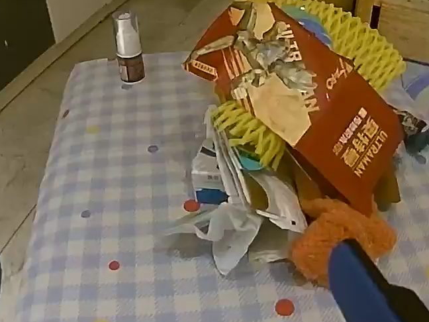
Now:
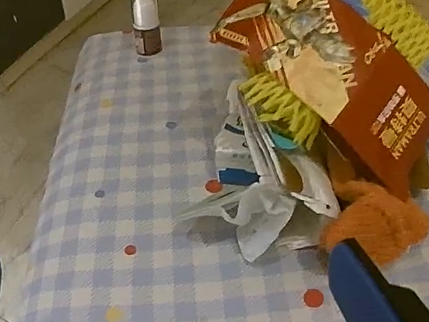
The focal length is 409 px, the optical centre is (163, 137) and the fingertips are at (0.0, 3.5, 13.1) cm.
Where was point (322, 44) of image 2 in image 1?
[286, 72]
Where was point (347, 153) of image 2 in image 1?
[312, 173]
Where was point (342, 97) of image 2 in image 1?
[304, 122]
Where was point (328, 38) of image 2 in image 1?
[292, 66]
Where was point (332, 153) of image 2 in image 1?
[298, 173]
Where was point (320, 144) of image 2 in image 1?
[287, 165]
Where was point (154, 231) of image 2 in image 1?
[136, 248]
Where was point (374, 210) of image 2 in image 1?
[336, 226]
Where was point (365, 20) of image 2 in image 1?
[328, 48]
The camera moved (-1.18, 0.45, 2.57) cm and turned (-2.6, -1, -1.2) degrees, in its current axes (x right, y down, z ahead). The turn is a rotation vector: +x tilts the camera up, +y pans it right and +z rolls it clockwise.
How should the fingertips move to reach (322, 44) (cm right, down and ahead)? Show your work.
In image 1: (286, 72)
Lens distortion: too large to triangulate
Depth ≈ 25.5 cm
Right of the camera ≈ 10.7 cm
Down from the camera ≈ -6.2 cm
Offset = (right, down, depth) − fingertips = (10.7, -6.2, 25.5) − (0.0, 3.5, 13.1) = (10.7, -9.7, 12.4) cm
Between the fingers? no
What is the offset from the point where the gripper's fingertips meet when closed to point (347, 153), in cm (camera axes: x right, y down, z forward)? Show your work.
In image 1: (312, 173)
Lens distortion: too large to triangulate
Depth ≈ 25.4 cm
Right of the camera ≈ 12.3 cm
Down from the camera ≈ 1.1 cm
Offset = (right, down, depth) − fingertips = (12.3, 1.1, 25.4) − (0.0, 3.5, 13.1) = (12.3, -2.4, 12.3) cm
Between the fingers? no
